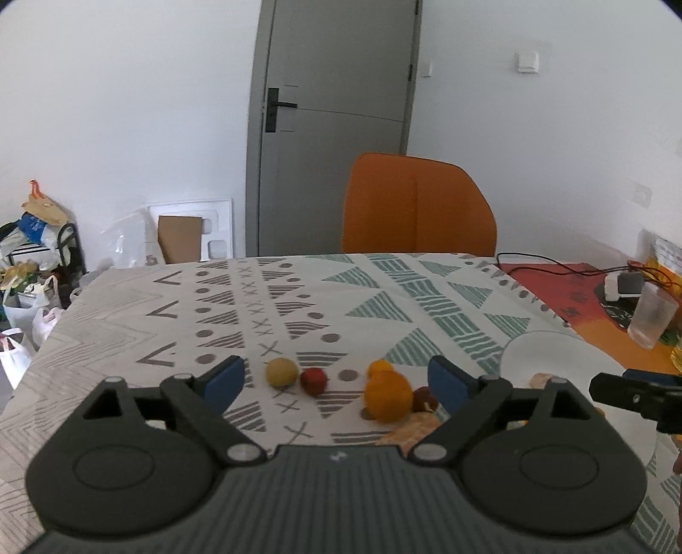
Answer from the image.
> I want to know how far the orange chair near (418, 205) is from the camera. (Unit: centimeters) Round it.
83 centimeters
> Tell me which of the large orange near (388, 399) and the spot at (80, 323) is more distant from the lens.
the spot at (80, 323)
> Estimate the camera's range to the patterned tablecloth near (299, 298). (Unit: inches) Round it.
15 inches
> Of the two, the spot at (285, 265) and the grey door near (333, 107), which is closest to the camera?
the spot at (285, 265)
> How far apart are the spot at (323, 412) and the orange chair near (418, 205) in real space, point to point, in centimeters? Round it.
71 centimeters
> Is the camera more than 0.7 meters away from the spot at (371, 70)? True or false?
true
